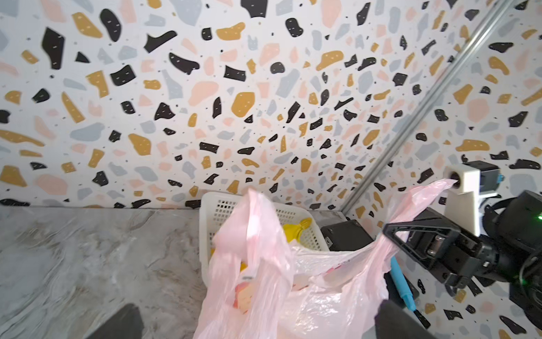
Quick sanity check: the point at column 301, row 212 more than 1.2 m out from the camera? no
